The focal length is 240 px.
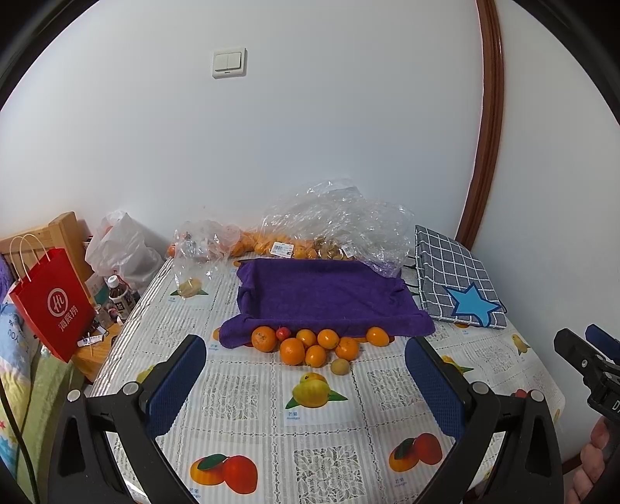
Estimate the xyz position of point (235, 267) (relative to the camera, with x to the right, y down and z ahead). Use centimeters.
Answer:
(-17.7, -0.4, 57.3)

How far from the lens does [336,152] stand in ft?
1.959

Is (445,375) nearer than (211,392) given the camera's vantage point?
Yes

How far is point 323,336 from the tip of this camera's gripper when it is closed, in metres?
0.239

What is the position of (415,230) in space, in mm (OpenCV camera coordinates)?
(331, -117, 663)

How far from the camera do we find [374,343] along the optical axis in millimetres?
389

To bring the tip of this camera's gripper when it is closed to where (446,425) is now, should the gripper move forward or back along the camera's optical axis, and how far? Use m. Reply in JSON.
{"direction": "back", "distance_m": 0.068}

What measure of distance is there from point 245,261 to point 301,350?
325 mm

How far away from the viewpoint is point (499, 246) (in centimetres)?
57.9

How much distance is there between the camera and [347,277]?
0.566 m

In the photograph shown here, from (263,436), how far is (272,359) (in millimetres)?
131

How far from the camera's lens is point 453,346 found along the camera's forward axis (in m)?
0.386

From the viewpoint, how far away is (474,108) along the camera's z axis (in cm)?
49.8

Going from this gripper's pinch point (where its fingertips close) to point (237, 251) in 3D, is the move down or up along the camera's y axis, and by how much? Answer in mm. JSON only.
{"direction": "up", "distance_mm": 81}

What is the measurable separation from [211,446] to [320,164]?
664 millimetres

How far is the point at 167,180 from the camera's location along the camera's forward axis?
587 millimetres

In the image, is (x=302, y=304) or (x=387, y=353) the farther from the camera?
(x=302, y=304)

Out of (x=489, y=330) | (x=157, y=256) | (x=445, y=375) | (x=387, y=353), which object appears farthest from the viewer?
(x=157, y=256)

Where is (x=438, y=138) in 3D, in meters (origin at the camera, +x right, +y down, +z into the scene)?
(0.408, -0.401, 0.571)

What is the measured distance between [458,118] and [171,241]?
1.025 meters

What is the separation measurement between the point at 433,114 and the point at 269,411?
825mm

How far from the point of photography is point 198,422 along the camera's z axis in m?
0.244

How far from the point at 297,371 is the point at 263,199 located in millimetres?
490

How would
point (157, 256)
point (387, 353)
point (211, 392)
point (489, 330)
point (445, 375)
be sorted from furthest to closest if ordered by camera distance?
point (157, 256) → point (489, 330) → point (387, 353) → point (211, 392) → point (445, 375)

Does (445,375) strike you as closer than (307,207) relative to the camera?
Yes

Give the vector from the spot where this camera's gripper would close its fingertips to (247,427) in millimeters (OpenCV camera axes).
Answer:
(-76, 171, 121)

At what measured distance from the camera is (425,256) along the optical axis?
573 millimetres
